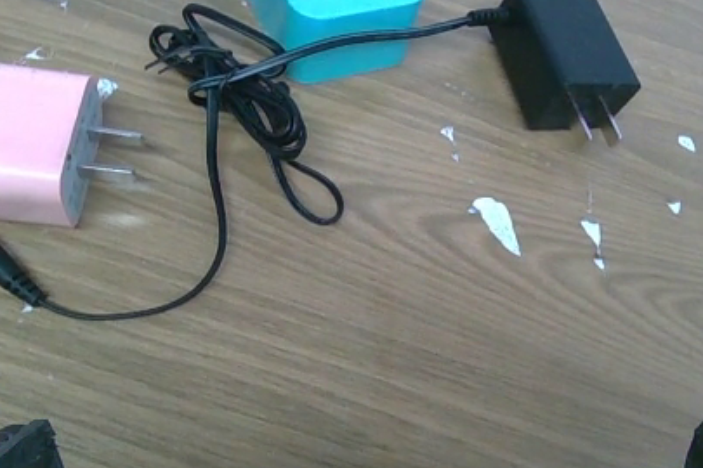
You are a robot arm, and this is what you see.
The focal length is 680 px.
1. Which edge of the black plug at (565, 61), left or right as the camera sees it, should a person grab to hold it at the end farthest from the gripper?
right
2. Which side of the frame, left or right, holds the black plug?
right
